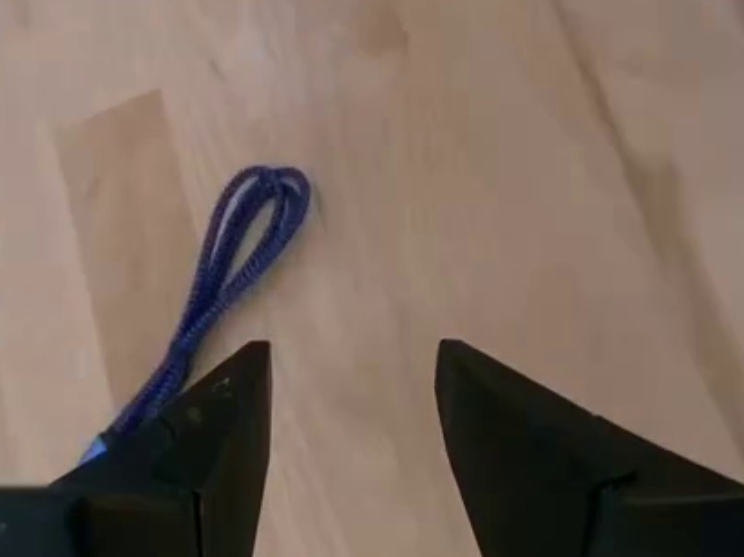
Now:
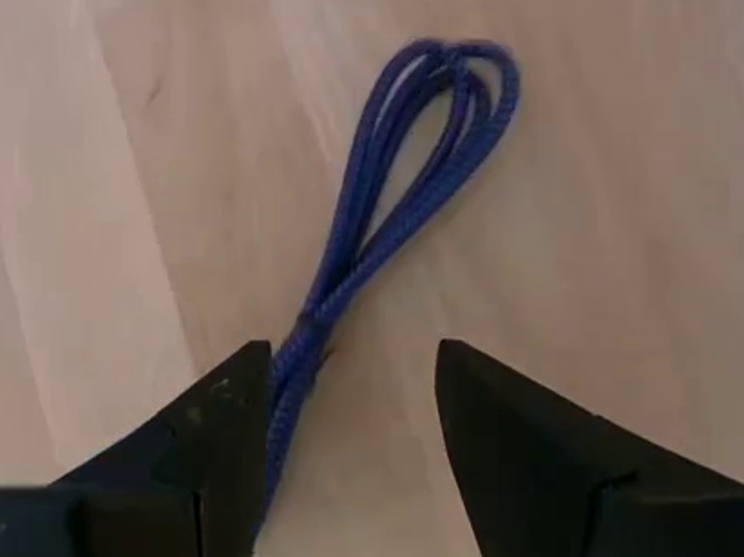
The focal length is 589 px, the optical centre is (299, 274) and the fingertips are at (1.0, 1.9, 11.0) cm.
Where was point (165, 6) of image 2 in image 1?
[101, 130]
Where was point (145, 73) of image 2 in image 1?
[86, 176]
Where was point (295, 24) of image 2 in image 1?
[184, 148]
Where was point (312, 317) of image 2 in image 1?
[177, 345]
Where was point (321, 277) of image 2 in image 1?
[186, 316]
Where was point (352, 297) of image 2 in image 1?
[207, 331]
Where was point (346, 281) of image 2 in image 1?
[203, 317]
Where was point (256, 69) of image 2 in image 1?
[157, 177]
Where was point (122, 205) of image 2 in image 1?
[65, 265]
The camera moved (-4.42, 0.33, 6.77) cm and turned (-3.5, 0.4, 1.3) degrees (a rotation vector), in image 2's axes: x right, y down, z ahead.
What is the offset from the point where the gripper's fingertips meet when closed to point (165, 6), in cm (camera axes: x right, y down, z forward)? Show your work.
Match in image 1: (101, 130)
Lens distortion: small
Without the rotation = (101, 130) rotated by (3.5, -0.4, -1.3) degrees = (89, 96)
Shift in y = 96 - 6 = 90 px
Pixels from centre = 96 - 274 = -178 px
Depth = (focal length * move down - pixels from centre * move ahead) / shift = (589 * 0.33 - (-178) * 6.77) / 90 = (194.37 - (-1205.06)) / 90 = 1399.43 / 90 = 15.5 cm
Right of the camera = (x - centre x) * depth / focal length = (165 - 299) * 15.5 / 589 = -3.5 cm
Down from the camera = (y - centre y) * depth / focal length = (6 - 274) * 15.5 / 589 = -7.1 cm
Offset = (right, down, depth) - fingertips = (-3.5, -7.1, 15.5) - (1.0, 1.9, 11.0) = (-4.5, -9.0, 4.5) cm
Between the fingers? no
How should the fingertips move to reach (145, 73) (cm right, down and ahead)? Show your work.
Match in image 1: (86, 176)
Lens distortion: small
Without the rotation = (86, 176) rotated by (3.5, -0.4, -1.3) degrees = (76, 143)
Shift in y = 143 - 73 = 70 px
Pixels from centre = 143 - 274 = -131 px
Depth = (focal length * move down - pixels from centre * move ahead) / shift = (589 * 0.33 - (-131) * 6.77) / 70 = (194.37 - (-886.87)) / 70 = 1081.24 / 70 = 15.4 cm
Right of the camera = (x - centre x) * depth / focal length = (145 - 299) * 15.4 / 589 = -4.0 cm
Down from the camera = (y - centre y) * depth / focal length = (73 - 274) * 15.4 / 589 = -5.3 cm
Offset = (right, down, depth) - fingertips = (-4.0, -5.3, 15.4) - (1.0, 1.9, 11.0) = (-5.0, -7.2, 4.4) cm
Between the fingers? no
